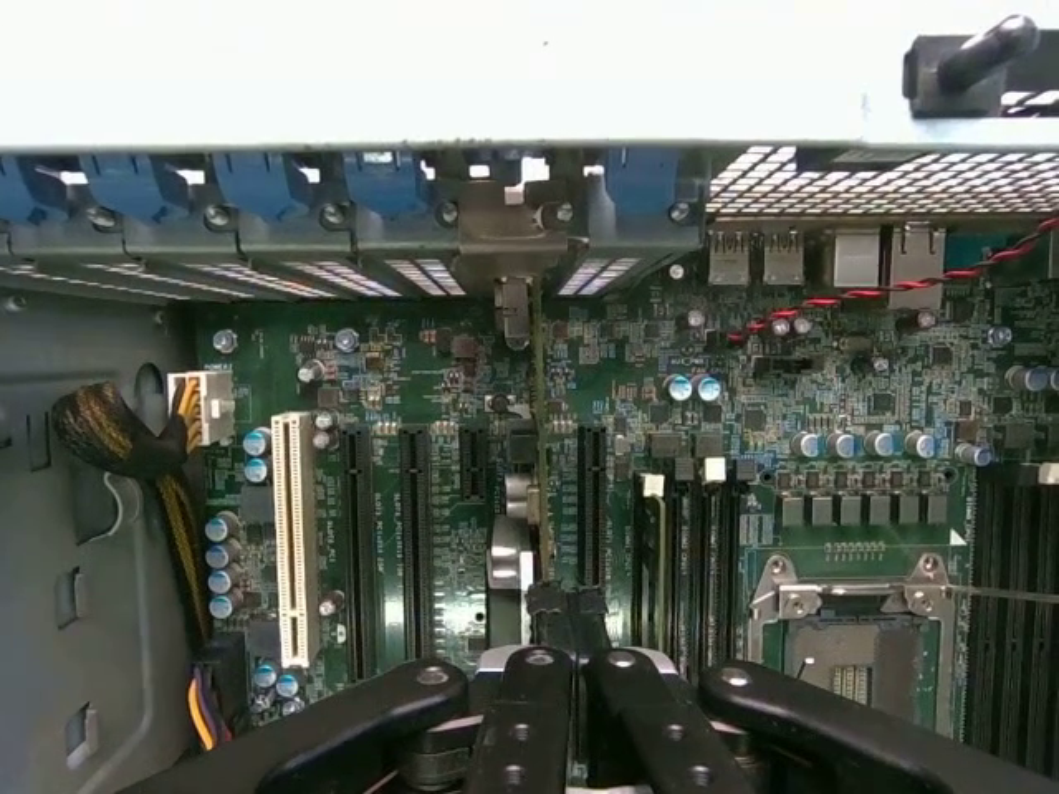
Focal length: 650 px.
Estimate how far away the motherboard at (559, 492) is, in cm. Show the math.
True size ≈ 27.4 cm
Opposite edges: (207, 486), (975, 500)
Size in pixels = sqrt((975 - 207)^2 + (500 - 486)^2) = 768 px
Distance = focal length * true size / size in pixels = 650 * 27.4 / 768 = 23.2 cm
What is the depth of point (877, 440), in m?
0.22
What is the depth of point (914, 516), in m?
0.23
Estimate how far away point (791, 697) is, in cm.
9.4
